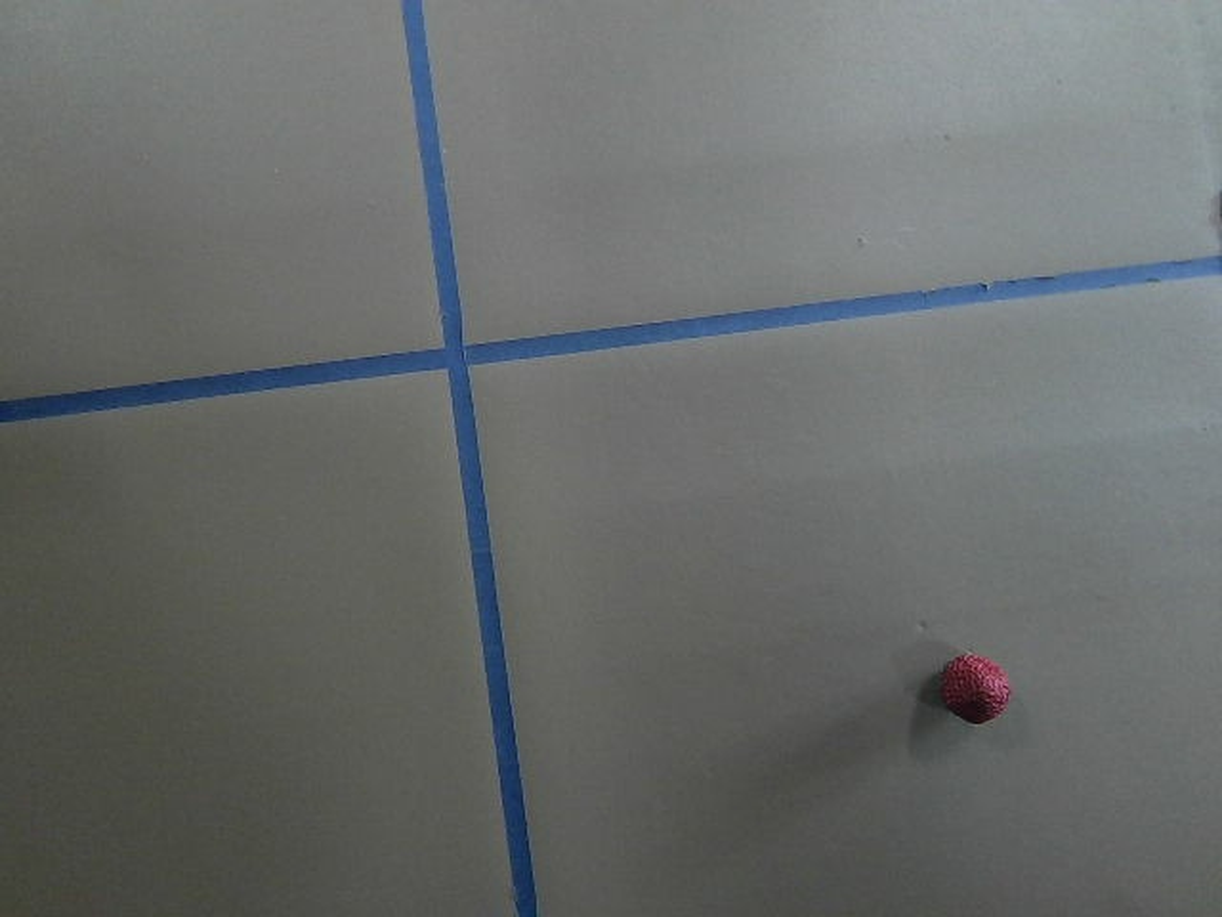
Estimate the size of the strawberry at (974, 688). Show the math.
Real size ~ 3.0 cm
Edges: (950, 712), (998, 665)
Size in the image = sqrt((998 - 950)**2 + (712 - 665)**2) = 67 px
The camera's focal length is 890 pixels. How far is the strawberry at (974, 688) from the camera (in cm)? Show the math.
Distance from the camera = focal length * real size / size in the image = 890 * 3.0 / 67 = 39.9 cm
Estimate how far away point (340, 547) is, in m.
0.414
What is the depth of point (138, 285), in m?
0.416
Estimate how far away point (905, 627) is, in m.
0.429
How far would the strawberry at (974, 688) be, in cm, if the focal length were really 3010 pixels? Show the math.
Distance from the camera = focal length * real size / size in the image = 3010 * 3.0 / 67 = 134.8 cm
